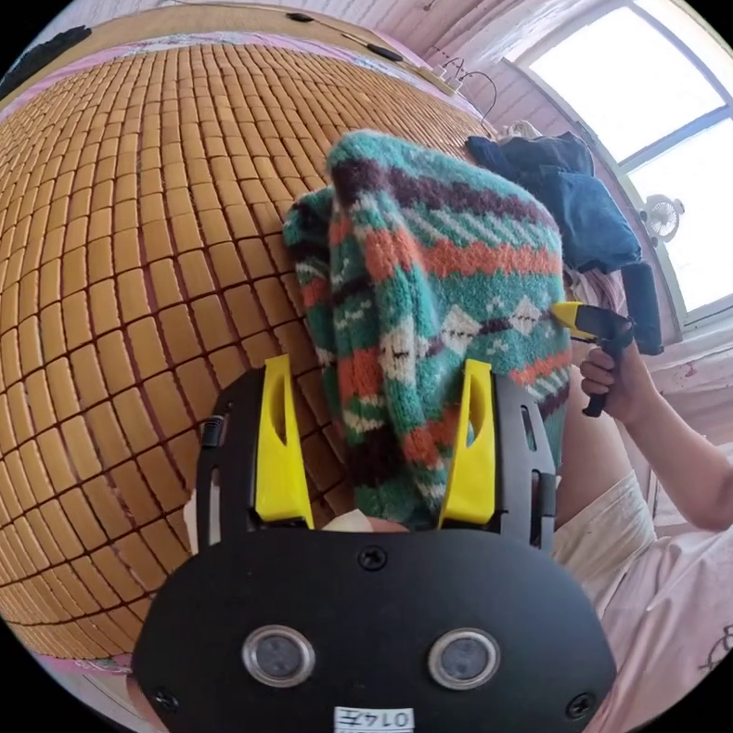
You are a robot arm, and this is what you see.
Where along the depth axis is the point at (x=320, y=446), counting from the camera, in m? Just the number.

0.161

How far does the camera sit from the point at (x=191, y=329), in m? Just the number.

0.140

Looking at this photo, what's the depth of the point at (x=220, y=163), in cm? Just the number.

16.7

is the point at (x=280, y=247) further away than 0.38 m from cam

Nope.

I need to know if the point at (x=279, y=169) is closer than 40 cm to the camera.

Yep.

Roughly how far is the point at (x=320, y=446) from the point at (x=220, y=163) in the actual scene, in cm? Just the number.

25.1

